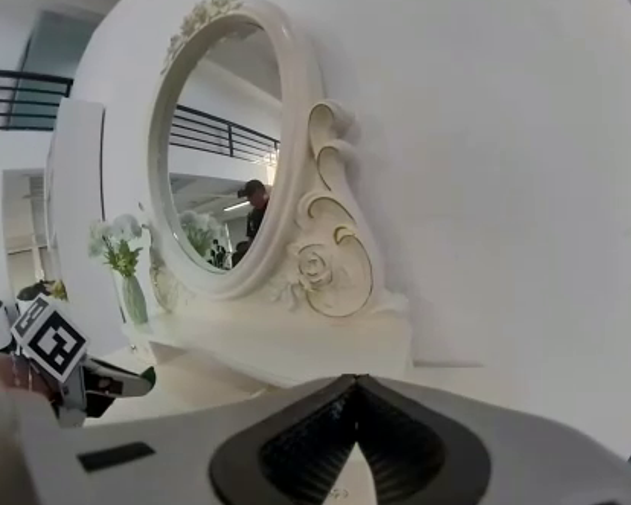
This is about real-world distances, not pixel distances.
[request] Measure point [316, 464] to point [494, 292], straight line. Roughly is fine.
[reply] 32 centimeters
[request] Report the depth value at point [316, 464]. Roughly is fine.
[reply] 7 centimeters
[request] depth check: point [285, 284] vs point [494, 292], which is farther
[reply] Point [285, 284]
[request] Point [243, 366] is how far from the camera? Roughly is fine.
[reply] 27 centimeters
[request] how far point [243, 366] from point [285, 284]
Roughly is fine.
[reply] 15 centimeters
[request] Given 50 centimeters, is point [444, 226] nearer the camera than that?
[reply] Yes
